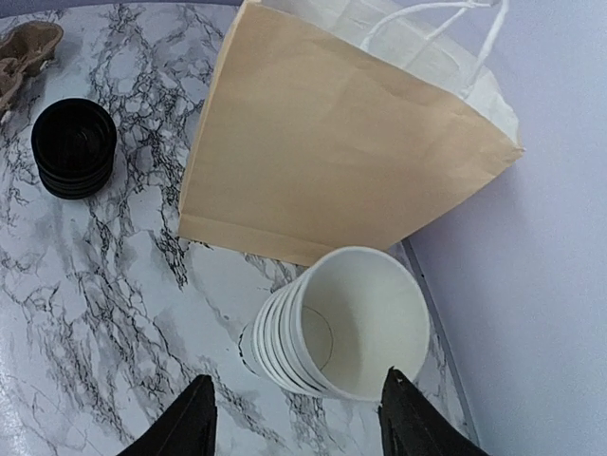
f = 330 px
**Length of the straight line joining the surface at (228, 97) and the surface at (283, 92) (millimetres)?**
31mm

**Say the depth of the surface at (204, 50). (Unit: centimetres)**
Around 48.2cm.

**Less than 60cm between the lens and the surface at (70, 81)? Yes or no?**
Yes.

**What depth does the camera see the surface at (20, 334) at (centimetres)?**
Looks like 23.0cm.

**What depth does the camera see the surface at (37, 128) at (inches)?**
9.2in or so.

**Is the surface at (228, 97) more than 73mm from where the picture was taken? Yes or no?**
Yes.

